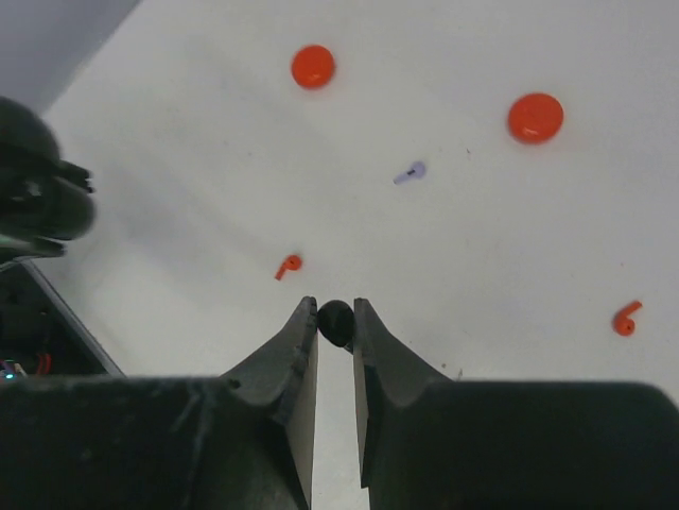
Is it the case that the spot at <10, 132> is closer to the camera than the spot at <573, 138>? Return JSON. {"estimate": true}
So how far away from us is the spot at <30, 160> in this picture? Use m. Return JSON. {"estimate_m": 0.128}
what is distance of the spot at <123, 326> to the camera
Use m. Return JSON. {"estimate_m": 0.458}
